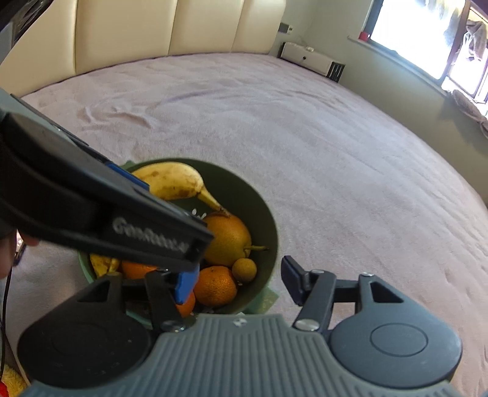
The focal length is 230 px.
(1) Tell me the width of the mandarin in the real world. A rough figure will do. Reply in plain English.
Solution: Looks like 43 mm.
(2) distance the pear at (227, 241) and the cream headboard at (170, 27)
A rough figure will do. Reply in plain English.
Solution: Close to 1053 mm.
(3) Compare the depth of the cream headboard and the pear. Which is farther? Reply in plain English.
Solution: The farther one is the cream headboard.
